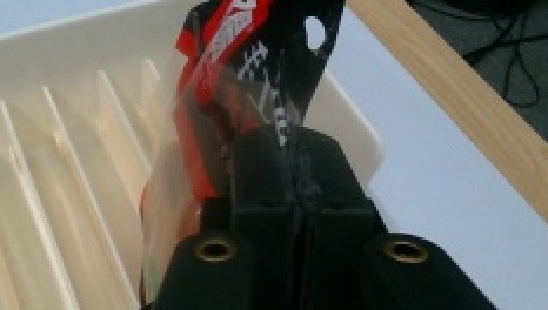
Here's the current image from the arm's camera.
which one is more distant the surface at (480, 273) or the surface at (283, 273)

the surface at (480, 273)

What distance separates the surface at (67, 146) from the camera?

about 27.6 centimetres

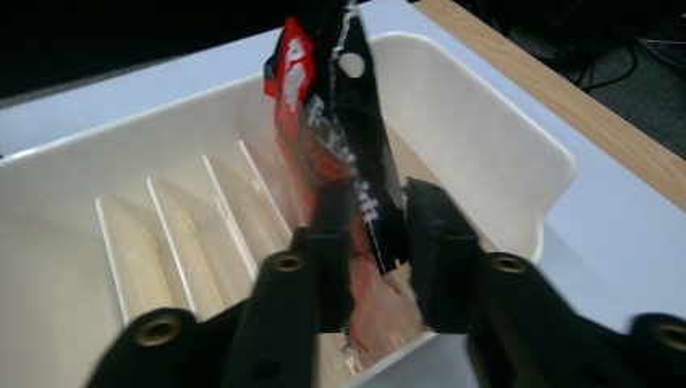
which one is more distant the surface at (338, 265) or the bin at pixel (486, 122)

the bin at pixel (486, 122)

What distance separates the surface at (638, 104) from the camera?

about 125.5 centimetres

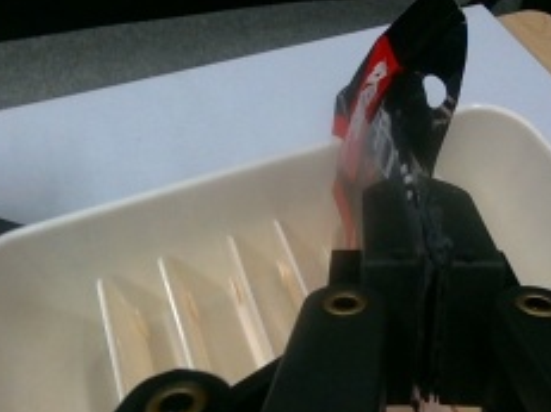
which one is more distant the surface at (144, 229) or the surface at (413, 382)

the surface at (144, 229)

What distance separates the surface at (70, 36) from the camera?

about 124.8 centimetres

